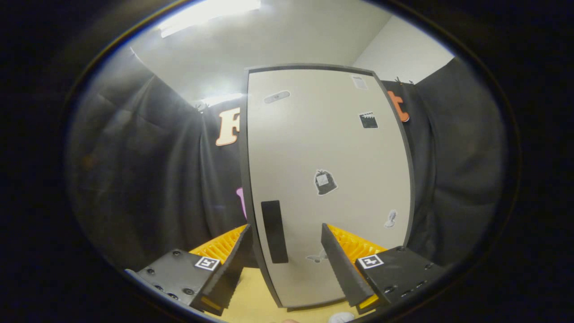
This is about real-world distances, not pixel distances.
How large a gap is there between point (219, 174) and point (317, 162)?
755 mm

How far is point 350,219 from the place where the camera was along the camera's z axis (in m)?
0.219

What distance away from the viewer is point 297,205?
221 millimetres

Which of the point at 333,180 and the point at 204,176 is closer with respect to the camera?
the point at 333,180

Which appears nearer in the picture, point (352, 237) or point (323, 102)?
point (352, 237)

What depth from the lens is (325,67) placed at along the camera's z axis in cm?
26.3

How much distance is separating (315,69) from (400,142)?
26.1cm

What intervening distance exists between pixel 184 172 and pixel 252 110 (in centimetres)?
76.1

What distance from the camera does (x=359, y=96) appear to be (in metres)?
0.253

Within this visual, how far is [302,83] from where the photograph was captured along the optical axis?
0.253m

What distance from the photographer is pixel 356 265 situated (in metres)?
0.067

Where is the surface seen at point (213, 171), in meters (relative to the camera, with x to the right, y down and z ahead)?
(-0.474, 0.029, 0.808)

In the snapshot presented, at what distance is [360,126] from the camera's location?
243 millimetres

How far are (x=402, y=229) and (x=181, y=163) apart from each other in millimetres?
1039

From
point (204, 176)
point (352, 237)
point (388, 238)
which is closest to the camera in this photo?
point (352, 237)

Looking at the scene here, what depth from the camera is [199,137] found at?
0.897m

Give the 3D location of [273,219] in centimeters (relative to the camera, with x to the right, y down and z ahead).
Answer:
(-2.8, 9.3, 21.6)

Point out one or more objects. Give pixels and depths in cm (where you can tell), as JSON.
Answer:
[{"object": "bright lamp", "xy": [206, 13]}, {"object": "shoe cabinet", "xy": [332, 148], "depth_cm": 23.6}, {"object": "black vertical handle", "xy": [274, 231], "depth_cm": 21.3}]
